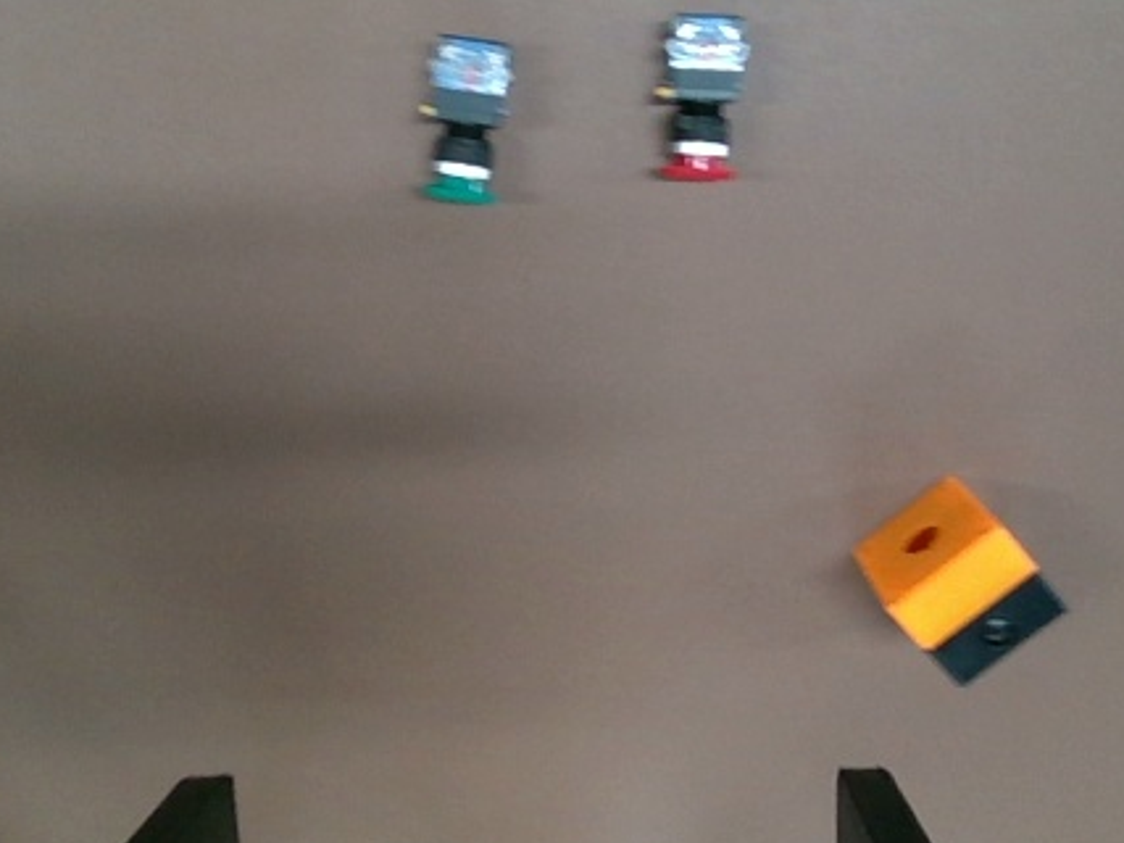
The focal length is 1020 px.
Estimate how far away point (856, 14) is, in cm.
50.6
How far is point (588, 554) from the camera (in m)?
0.593
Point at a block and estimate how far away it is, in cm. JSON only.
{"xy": [954, 580], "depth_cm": 52.1}
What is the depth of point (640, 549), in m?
0.592
